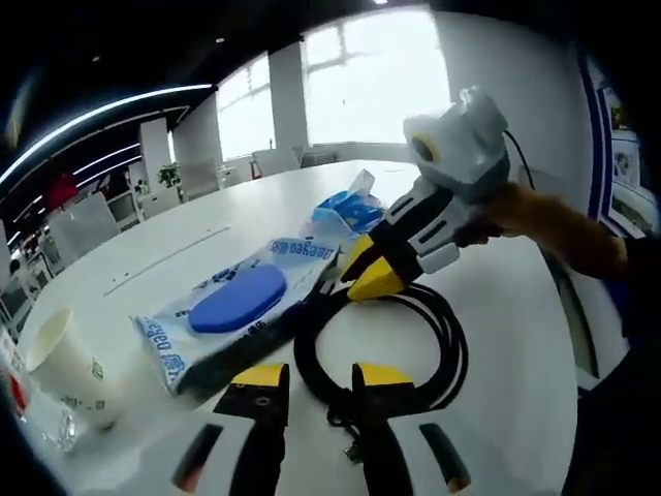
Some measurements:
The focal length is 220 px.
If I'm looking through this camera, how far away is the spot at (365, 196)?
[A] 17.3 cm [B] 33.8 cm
[B]
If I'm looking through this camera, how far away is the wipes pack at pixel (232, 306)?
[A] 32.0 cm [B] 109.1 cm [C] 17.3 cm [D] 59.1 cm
[C]
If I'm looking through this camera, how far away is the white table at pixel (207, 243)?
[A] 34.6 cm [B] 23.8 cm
[A]
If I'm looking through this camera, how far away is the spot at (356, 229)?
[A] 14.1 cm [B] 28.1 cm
[B]
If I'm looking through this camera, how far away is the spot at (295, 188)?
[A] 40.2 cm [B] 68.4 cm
[B]
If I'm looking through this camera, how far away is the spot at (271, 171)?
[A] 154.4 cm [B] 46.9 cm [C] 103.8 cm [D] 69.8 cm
[A]
